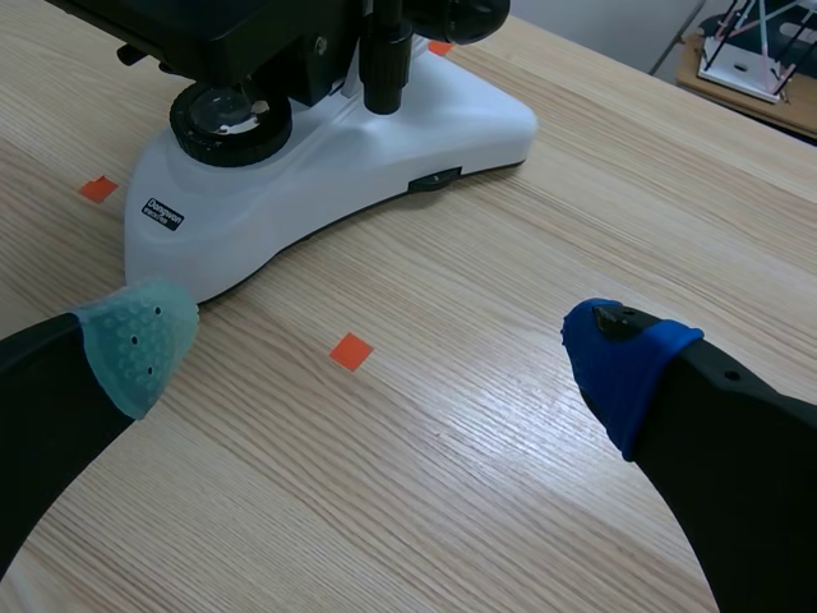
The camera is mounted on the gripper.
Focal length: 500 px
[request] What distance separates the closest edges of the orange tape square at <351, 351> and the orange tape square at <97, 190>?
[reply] 7.7 in
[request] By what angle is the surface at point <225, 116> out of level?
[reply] 3 degrees
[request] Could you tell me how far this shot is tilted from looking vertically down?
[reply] 29 degrees
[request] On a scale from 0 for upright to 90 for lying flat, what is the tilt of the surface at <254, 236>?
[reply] 5 degrees
